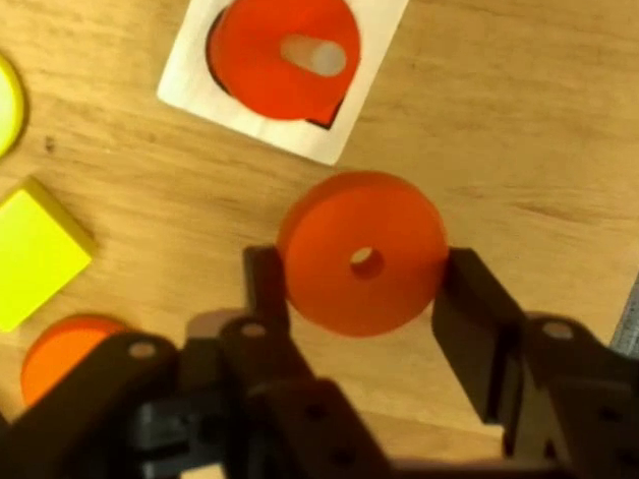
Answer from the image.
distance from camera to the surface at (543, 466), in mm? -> The surface at (543, 466) sits about 103 mm away.
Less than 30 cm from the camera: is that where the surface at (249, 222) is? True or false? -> true
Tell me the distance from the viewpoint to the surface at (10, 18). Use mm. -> Roughly 190 mm.
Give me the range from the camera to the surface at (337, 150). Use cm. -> 21.9 cm or so.
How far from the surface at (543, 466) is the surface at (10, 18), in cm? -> It's about 16.7 cm.
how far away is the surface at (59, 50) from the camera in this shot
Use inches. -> That's 7.7 in.
